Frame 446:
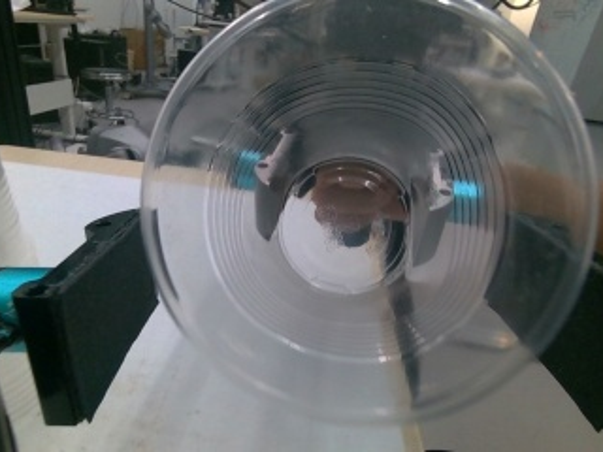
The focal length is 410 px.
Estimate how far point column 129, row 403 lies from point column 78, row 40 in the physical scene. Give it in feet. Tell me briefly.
11.0 ft
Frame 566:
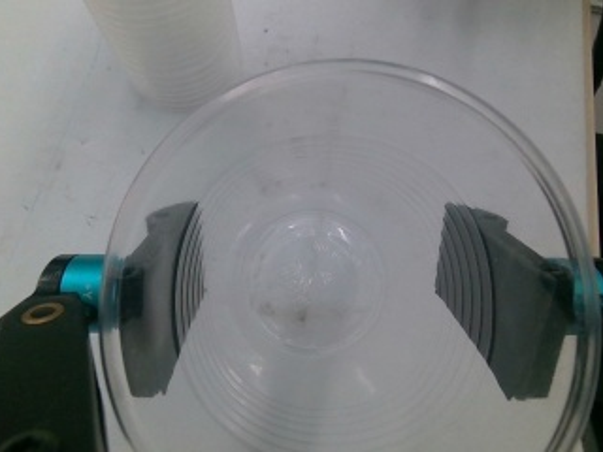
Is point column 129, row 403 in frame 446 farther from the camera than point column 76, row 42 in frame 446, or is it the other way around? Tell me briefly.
Point column 76, row 42 in frame 446 is the farther one.
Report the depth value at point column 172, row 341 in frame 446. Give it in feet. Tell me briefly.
The camera is 0.9 ft from point column 172, row 341 in frame 446.
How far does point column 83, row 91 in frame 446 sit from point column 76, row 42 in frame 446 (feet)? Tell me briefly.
My estimate is 1.1 ft.
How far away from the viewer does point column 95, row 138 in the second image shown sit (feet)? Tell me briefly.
0.8 ft from the camera.
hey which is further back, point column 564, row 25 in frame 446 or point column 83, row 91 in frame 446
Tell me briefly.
Point column 564, row 25 in frame 446 is further.
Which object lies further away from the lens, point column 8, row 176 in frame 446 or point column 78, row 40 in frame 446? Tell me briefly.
It's point column 78, row 40 in frame 446.
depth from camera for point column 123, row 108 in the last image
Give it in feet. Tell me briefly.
About 0.8 ft.
